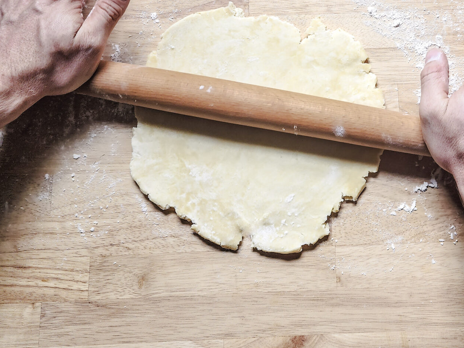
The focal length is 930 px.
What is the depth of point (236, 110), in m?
0.86
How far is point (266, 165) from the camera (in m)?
0.90
